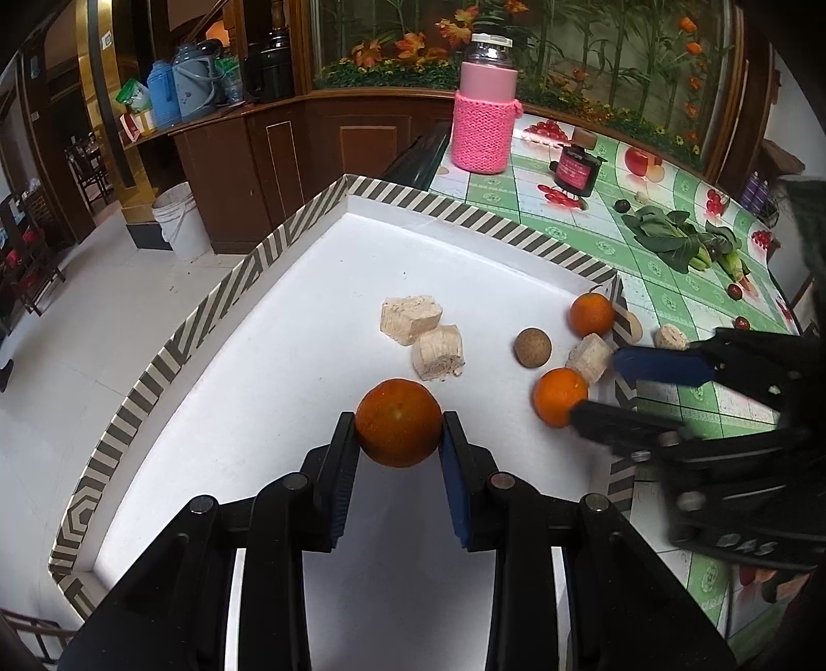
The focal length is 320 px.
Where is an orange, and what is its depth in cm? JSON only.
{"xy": [397, 418], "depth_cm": 10.3}
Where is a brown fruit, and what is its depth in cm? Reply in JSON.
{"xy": [531, 346], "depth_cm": 16.6}
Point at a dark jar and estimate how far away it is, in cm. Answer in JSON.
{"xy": [577, 169], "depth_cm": 31.6}
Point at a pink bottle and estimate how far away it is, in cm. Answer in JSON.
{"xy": [486, 110], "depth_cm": 28.3}
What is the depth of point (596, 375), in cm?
14.9
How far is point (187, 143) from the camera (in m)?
0.937
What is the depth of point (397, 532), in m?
0.120
